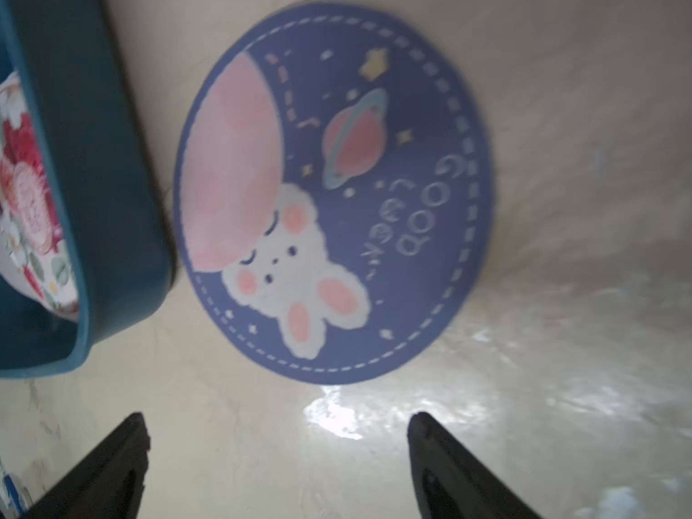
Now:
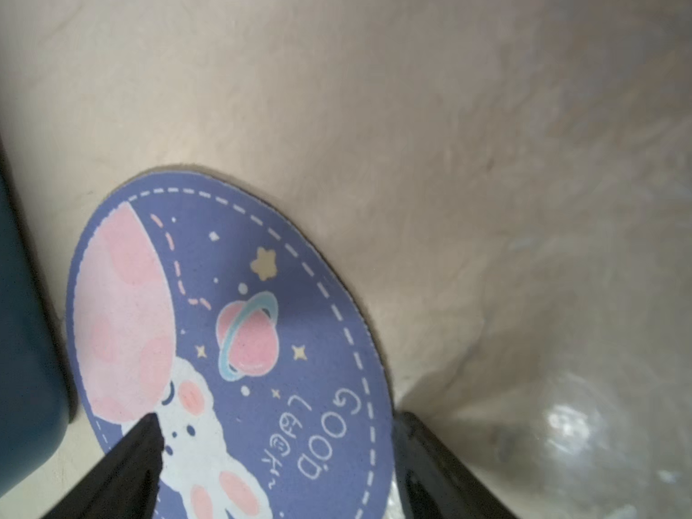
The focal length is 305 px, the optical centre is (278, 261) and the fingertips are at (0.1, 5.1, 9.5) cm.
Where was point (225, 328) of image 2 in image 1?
[332, 139]
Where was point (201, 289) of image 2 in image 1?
[311, 110]
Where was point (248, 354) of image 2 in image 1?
[354, 155]
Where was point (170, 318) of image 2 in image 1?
[279, 148]
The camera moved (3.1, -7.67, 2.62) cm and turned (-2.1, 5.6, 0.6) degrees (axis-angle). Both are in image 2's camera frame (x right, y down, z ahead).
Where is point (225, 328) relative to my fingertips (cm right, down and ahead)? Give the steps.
Match in image 1: (332, 139)
Lens distortion: small
Corrected for the turn = (332, 139) rotated by (2.1, -5.6, -0.6) degrees = (301, 127)
Disparity in y = 127 - 328 = -201 px
Pixels from centre = 127 - 261 = -134 px
Depth = (focal length · move down - pixels from centre · move ahead) / disparity = (305 · (-7.67) - (-134) · 2.62) / (-201) = (-2339.35 - (-351.08)) / (-201) = -1988.27 / (-201) = 9.9 cm
Right of the camera ≈ -1.7 cm
Down from the camera ≈ 2.0 cm
Offset = (right, down, depth) - fingertips = (-1.7, 2.0, 9.9) - (0.1, 5.1, 9.5) = (-1.8, -3.1, 0.4) cm
Between the fingers? no
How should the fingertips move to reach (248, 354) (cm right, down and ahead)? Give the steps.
Match in image 1: (354, 155)
Lens distortion: small
Corrected for the turn = (354, 155) rotated by (2.1, -5.6, -0.6) degrees = (323, 144)
Disparity in y = 144 - 354 = -210 px
Pixels from centre = 144 - 261 = -117 px
Depth = (focal length · move down - pixels from centre · move ahead) / disparity = (305 · (-7.67) - (-117) · 2.62) / (-210) = (-2339.35 - (-306.54)) / (-210) = -2032.81 / (-210) = 9.7 cm
Right of the camera ≈ -0.9 cm
Down from the camera ≈ 2.8 cm
Offset = (right, down, depth) - fingertips = (-0.9, 2.8, 9.7) - (0.1, 5.1, 9.5) = (-1.0, -2.3, 0.2) cm
Between the fingers? no
